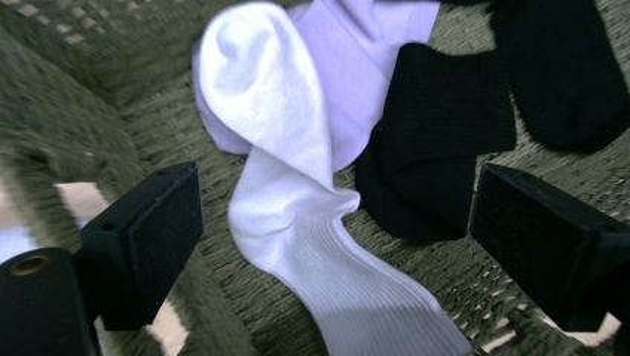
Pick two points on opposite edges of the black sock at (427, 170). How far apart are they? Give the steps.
Real span ≈ 13.2 cm
Edges: (402, 236), (473, 55)
Span in the image = sqrt((473 - 402)^2 + (236 - 55)^2) = 194 px
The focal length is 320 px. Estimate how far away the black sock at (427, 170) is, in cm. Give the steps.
Depth = focal length * real span / span in the image = 320 * 13.2 / 194 = 21.8 cm
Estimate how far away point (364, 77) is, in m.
0.208
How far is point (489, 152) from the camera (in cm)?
21.2
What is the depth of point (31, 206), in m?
0.097
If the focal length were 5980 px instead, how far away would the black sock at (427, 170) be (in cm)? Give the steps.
Depth = focal length * real span / span in the image = 5980 * 13.2 / 194 = 406.9 cm
